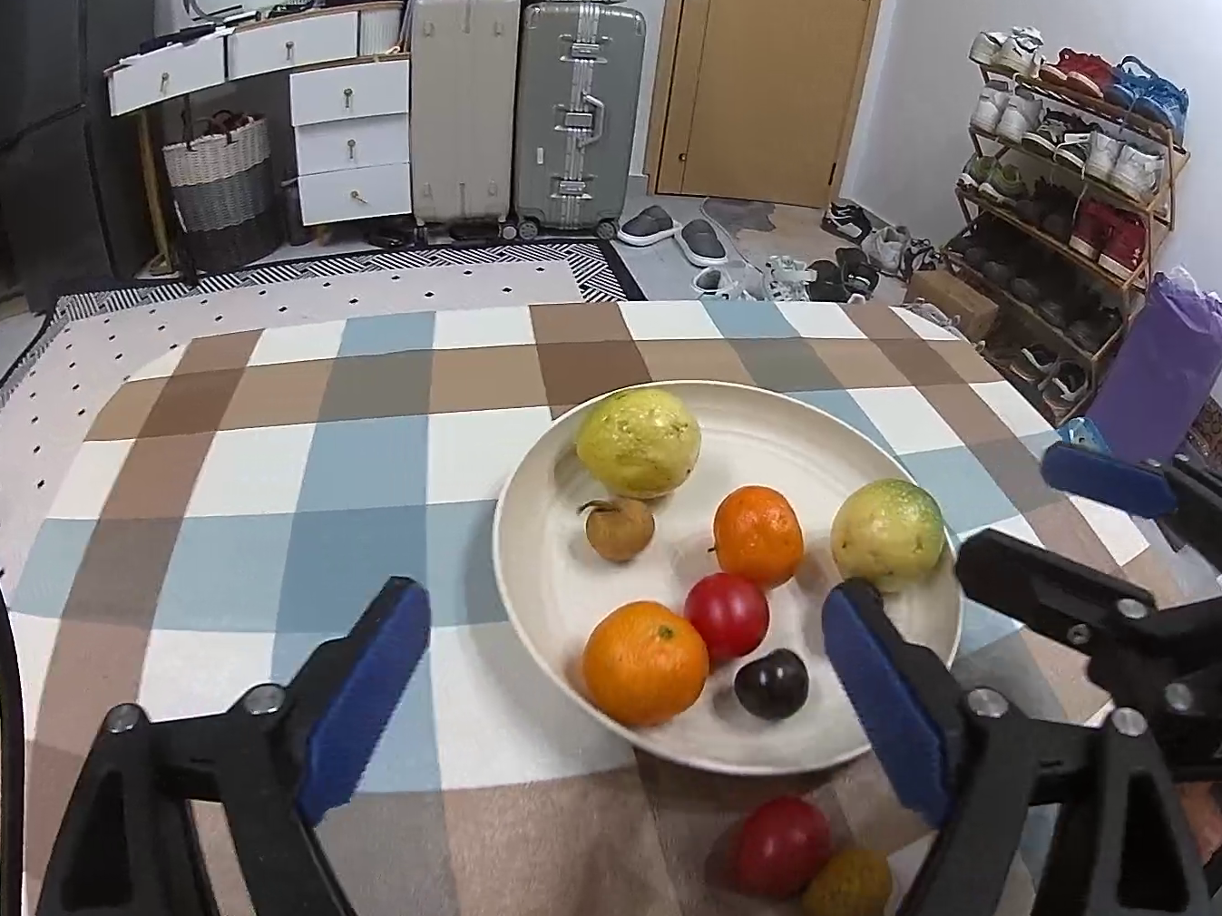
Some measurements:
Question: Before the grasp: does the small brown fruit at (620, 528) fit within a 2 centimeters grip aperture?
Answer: no

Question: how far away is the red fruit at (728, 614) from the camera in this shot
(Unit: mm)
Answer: 204 millimeters

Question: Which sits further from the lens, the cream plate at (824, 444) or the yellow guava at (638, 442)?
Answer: the cream plate

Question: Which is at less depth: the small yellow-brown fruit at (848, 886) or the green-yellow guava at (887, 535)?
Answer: the small yellow-brown fruit

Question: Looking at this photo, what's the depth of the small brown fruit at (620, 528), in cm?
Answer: 24.5 centimeters

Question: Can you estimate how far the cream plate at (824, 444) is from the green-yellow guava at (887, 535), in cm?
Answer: 9.9 centimeters

